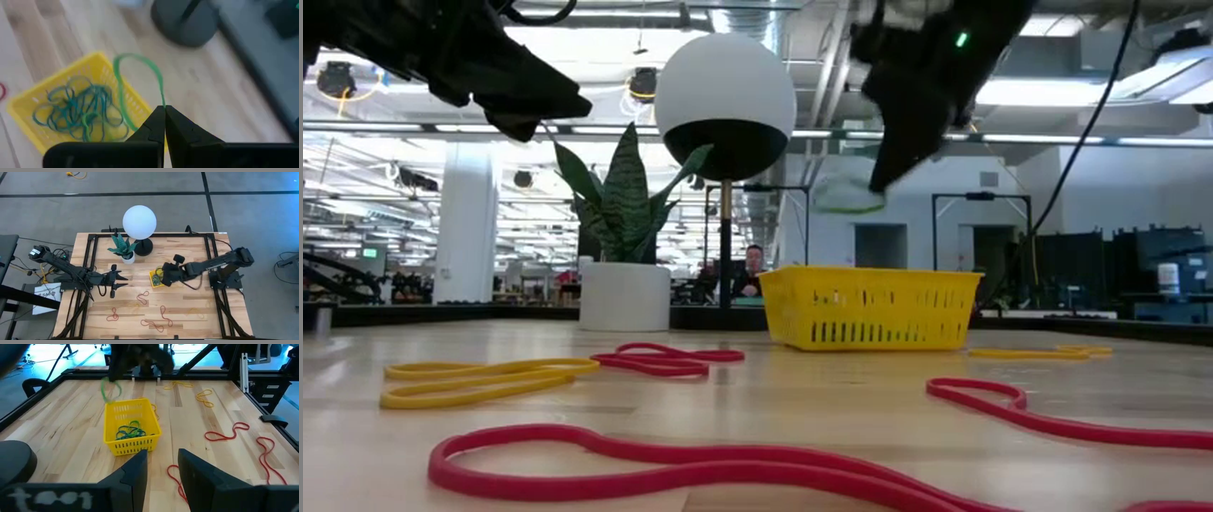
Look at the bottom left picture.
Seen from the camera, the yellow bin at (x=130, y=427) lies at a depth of 39.7 centimetres.
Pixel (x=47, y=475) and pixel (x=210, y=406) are 46.6 centimetres apart.
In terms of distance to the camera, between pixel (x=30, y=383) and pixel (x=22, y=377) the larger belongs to pixel (x=22, y=377).
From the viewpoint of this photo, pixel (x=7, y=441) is 32.9 centimetres away.
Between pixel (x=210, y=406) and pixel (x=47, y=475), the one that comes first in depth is pixel (x=47, y=475).
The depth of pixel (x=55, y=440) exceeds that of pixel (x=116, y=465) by 5.9 centimetres.
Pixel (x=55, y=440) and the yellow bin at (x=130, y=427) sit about 18.6 centimetres from each other.
